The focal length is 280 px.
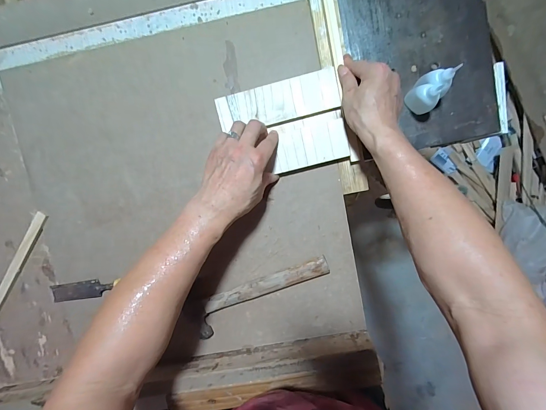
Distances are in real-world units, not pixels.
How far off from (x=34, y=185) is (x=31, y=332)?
0.279 meters

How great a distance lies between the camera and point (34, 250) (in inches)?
20.41

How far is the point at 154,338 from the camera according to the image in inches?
12.21

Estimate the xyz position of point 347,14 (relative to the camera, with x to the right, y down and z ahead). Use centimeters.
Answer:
(12.6, -32.1, 48.3)

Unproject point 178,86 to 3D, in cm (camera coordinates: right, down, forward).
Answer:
(-15.6, -19.5, 47.6)

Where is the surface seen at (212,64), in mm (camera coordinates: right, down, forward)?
(-99, -230, 474)

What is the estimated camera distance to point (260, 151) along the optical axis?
0.382m

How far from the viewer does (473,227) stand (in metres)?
0.286

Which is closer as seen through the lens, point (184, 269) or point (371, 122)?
point (184, 269)

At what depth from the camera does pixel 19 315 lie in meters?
0.532

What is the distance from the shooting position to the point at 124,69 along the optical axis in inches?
18.92

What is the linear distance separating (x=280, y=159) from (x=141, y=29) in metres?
0.317

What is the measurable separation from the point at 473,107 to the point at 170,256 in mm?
537

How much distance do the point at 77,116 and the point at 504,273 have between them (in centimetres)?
63.3

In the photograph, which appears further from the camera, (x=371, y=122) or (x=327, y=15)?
(x=327, y=15)

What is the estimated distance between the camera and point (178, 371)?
46.6 centimetres

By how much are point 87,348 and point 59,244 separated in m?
0.322

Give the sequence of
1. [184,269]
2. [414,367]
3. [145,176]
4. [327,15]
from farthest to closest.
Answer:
[414,367] > [145,176] > [327,15] > [184,269]

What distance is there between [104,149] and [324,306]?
47.0cm

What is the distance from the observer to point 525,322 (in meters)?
0.228

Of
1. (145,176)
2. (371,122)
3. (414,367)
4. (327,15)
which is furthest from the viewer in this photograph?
(414,367)

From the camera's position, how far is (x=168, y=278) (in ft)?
1.056
